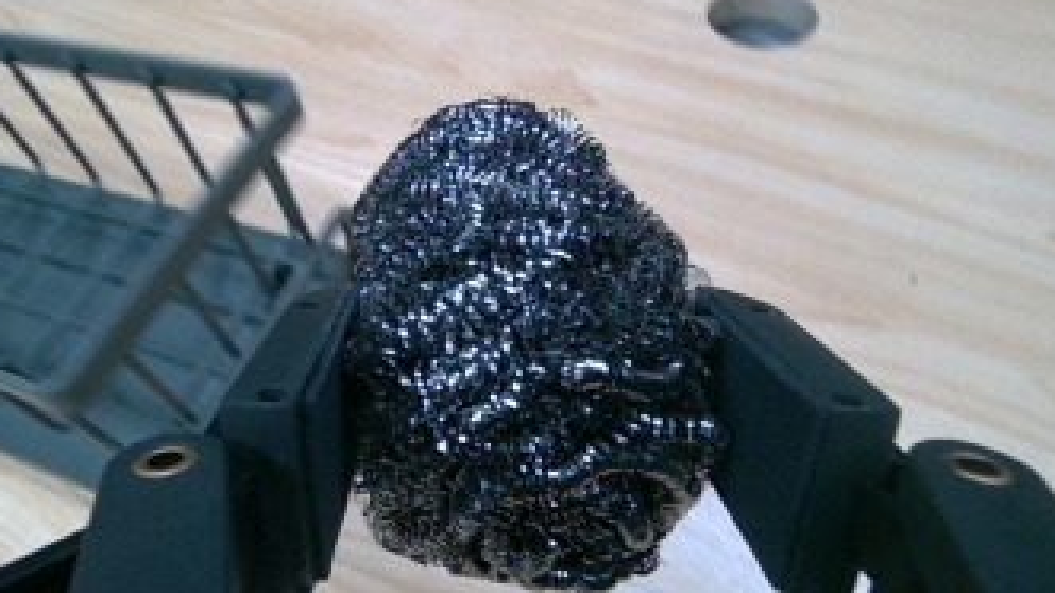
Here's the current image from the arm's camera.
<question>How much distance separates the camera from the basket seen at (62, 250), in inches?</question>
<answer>9.3 in</answer>
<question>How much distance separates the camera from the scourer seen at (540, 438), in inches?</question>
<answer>3.0 in</answer>
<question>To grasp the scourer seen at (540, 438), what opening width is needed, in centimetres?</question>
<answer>4.8 cm</answer>
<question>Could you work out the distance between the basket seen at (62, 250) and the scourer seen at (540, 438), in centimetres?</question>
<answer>22.2 cm</answer>
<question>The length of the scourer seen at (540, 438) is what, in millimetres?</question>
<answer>67 mm</answer>
